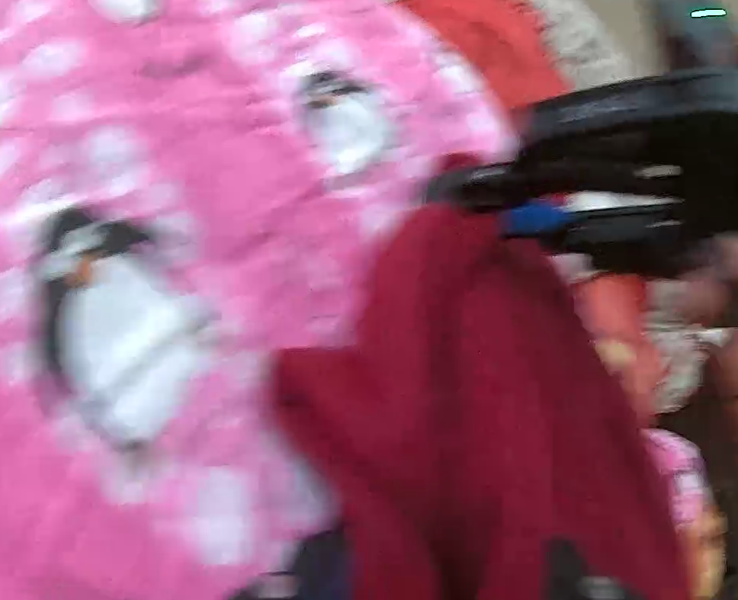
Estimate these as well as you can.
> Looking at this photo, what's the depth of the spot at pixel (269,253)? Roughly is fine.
6 inches
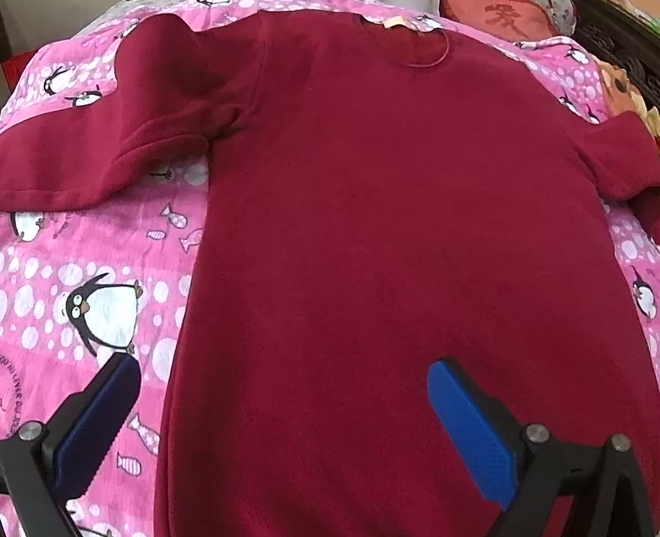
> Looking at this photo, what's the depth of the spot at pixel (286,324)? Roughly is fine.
7 inches
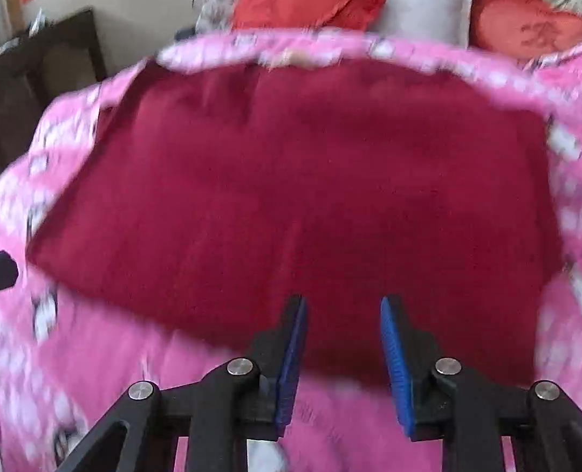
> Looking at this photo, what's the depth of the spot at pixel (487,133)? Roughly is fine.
7 inches
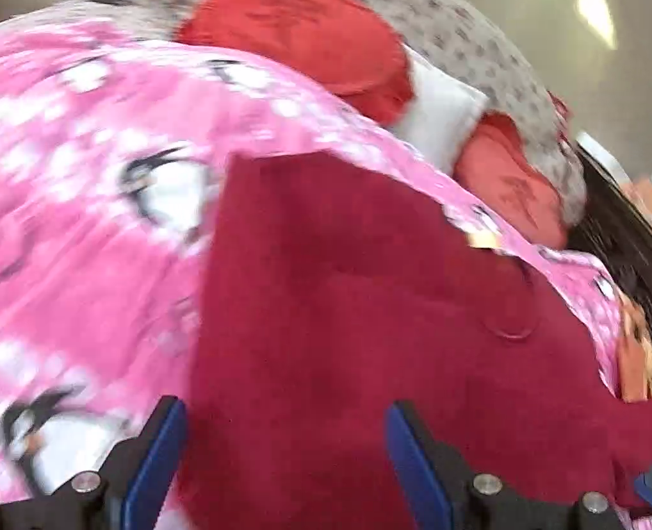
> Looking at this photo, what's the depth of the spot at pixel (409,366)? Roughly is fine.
8 inches
